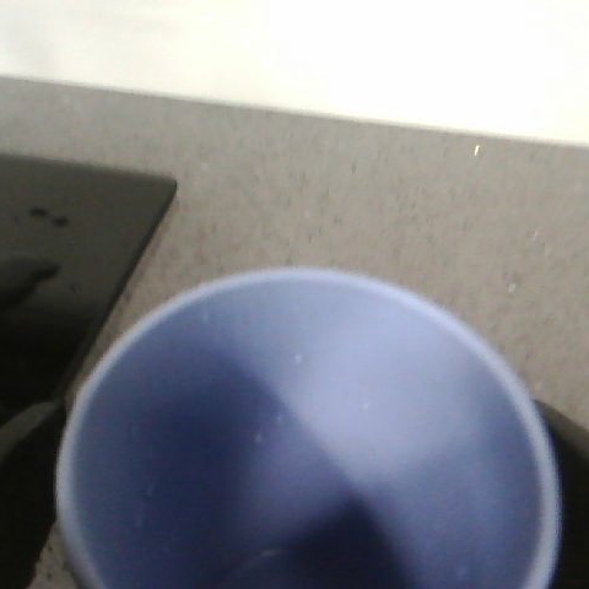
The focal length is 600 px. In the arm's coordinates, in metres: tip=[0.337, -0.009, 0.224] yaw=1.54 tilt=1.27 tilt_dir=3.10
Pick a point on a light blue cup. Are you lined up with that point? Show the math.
Light blue cup: pixel (309, 430)
Going straight down, the gripper lands at: (297, 455)
Offset right in the image ~ 0.003 m
Offset up in the image ~ 0.003 m
Image right, in the arm's axes = (cos(yaw), sin(yaw)) = (cos(1.54), sin(1.54)) = (0.031, 1.000)
Image up, in the arm's axes = (-sin(yaw), cos(yaw)) = (-1.000, 0.031)
Move = offset right * image right + offset up * image up = 0.003 * (0.031, 1.000) + 0.003 * (-1.000, 0.031) = (-0.003, 0.003) m
Goal = tip + move = (0.337, -0.009) + (-0.003, 0.003) = (0.334, -0.006) m
Distance to move = sqrt((-0.003)**2 + 0.003**2) = 0.004 m
Lined up (within 0.02 m)? 0.004 < 0.02, so yes
